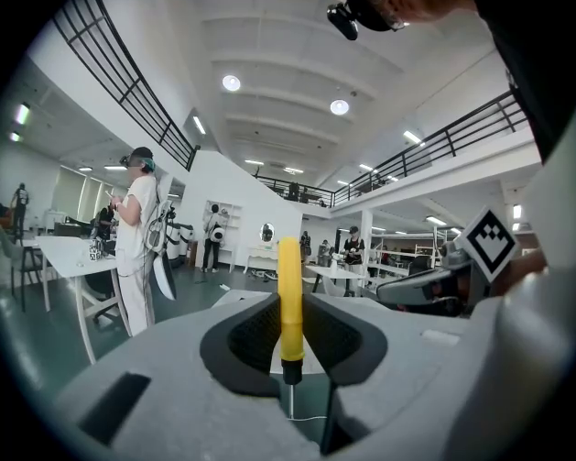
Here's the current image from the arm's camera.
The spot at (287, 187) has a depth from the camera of 624 cm.
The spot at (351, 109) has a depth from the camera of 392 cm.
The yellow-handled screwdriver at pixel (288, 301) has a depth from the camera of 10 cm.
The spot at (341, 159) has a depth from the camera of 608 cm.
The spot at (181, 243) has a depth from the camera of 316 cm.
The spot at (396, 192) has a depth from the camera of 268 cm.
